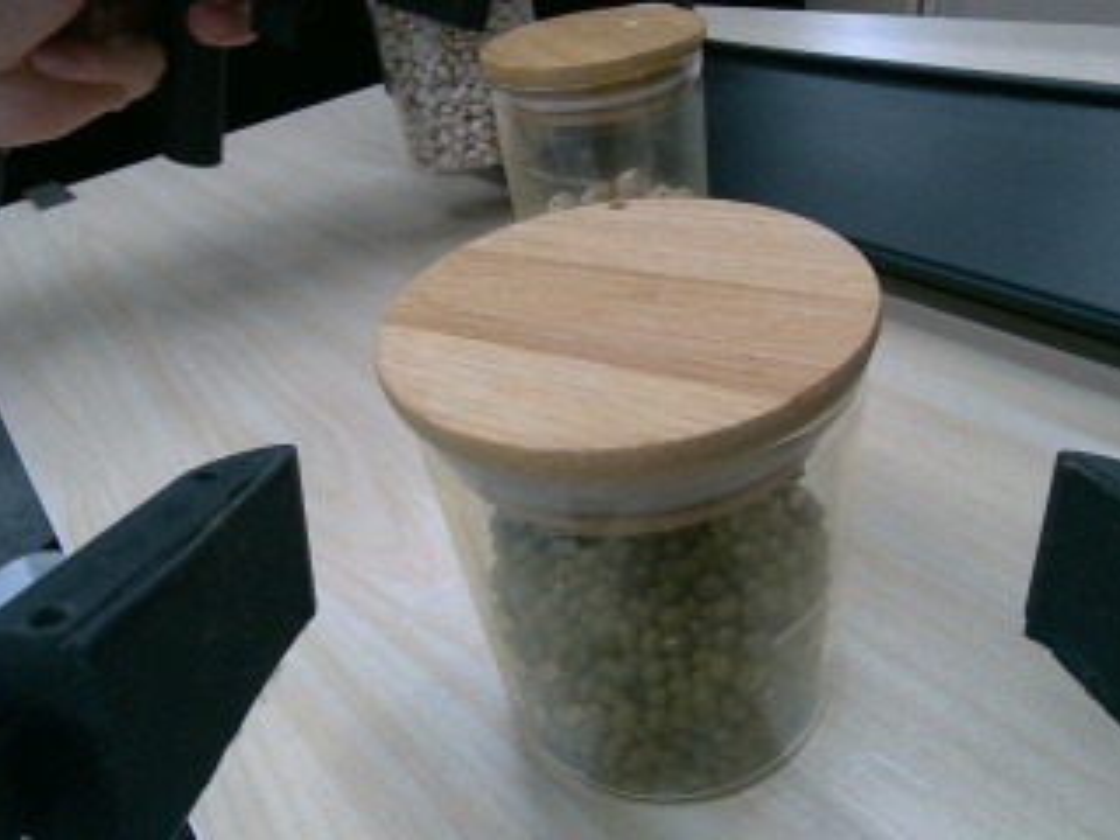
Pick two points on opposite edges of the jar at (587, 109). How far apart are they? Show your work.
Real size ≈ 7.0 cm
Edge pixels: (501, 120), (703, 95)
Apparent size = √((703 - 501)² + (120 - 95)²) = 204 px
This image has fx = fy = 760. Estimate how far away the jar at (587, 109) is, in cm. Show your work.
Distance = focal length · real size / apparent size = 760 · 7.0 / 204 = 26.1 cm
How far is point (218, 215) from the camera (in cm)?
47.2
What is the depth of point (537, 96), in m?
0.248
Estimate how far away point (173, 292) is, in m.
0.394
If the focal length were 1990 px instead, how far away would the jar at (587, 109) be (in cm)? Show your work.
Distance = focal length · real size / apparent size = 1990 · 7.0 / 204 = 68.3 cm
